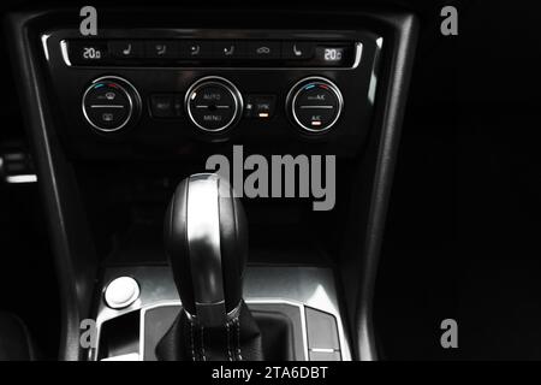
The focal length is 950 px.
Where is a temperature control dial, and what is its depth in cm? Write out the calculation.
Position in the image: (111, 104)
Edges: (83, 104), (140, 104)
Size in pixels = 140 - 83 = 57 px
Real size: about 4.1 cm
Distance from the camera = focal length * real size / size in pixels = 950 * 4.1 / 57 = 68.3 cm
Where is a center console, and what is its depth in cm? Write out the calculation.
Position in the image: (170, 137)
Edges: (29, 134), (386, 199)
Size in pixels = sqrt((386 - 29)^2 + (199 - 134)^2) = 363 px
Real size: about 26.3 cm
Distance from the camera = focal length * real size / size in pixels = 950 * 26.3 / 363 = 68.8 cm
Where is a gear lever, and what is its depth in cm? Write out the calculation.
Position in the image: (207, 248)
Edges: (201, 173), (213, 326)
Size in pixels = sqrt((213 - 201)^2 + (326 - 173)^2) = 153 px
Real size: about 9.1 cm
Distance from the camera = focal length * real size / size in pixels = 950 * 9.1 / 153 = 56.5 cm
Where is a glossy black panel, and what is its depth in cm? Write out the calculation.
Position in the image: (184, 77)
Edges: (52, 96), (374, 94)
Size in pixels = sqrt((374 - 52)^2 + (96 - 94)^2) = 322 px
Real size: about 23.5 cm
Distance from the camera = focal length * real size / size in pixels = 950 * 23.5 / 322 = 69.3 cm
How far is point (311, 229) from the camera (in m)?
0.78
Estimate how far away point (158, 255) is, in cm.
72.7
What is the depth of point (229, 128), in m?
0.69
